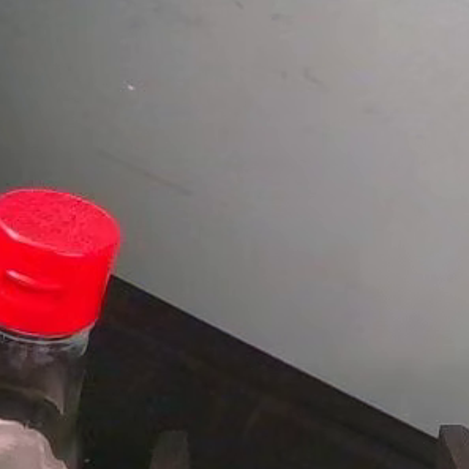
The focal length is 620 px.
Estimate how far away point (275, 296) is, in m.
0.752
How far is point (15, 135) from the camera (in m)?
0.774
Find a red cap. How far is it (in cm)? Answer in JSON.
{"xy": [48, 248], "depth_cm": 12.7}
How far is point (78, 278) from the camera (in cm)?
13.2
